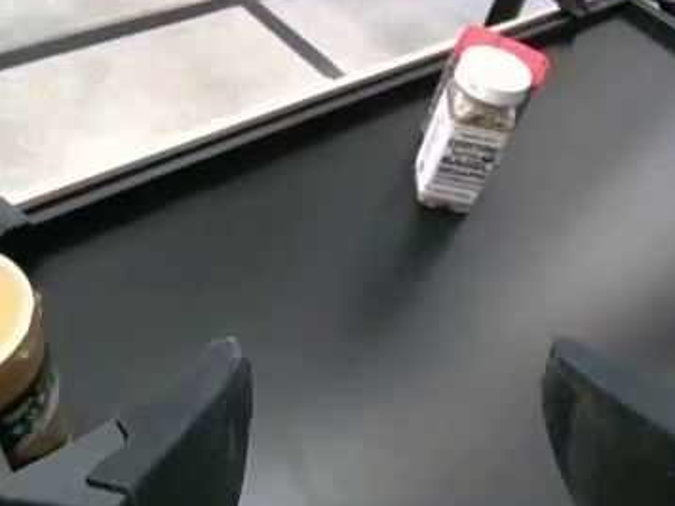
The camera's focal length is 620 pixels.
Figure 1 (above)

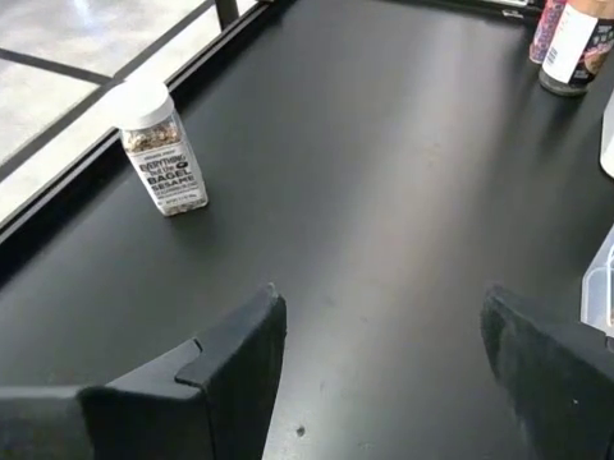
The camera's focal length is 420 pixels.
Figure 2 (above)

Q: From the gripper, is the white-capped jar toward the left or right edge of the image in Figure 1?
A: right
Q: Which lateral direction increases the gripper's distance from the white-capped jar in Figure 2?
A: right
